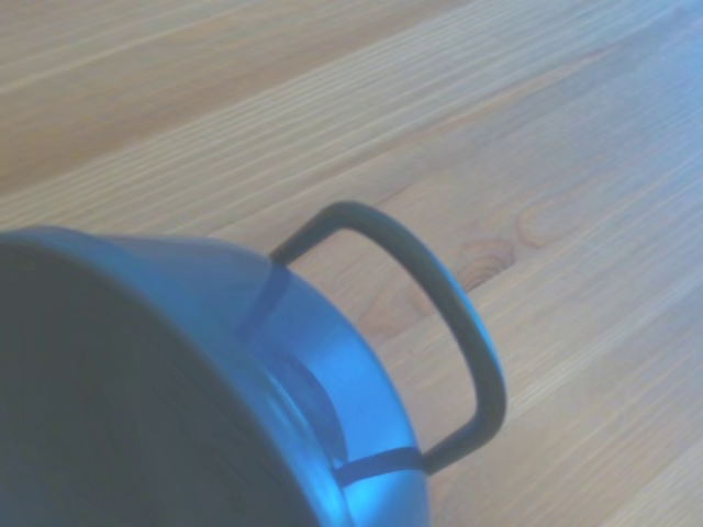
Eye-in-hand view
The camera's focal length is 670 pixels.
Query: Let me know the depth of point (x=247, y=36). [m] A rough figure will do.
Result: 0.26
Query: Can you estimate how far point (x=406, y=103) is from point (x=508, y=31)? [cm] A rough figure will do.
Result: 6
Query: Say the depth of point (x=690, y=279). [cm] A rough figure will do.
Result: 28
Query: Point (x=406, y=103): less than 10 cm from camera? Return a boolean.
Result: False
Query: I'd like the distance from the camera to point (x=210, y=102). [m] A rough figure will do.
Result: 0.25
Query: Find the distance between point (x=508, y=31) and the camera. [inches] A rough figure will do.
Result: 12
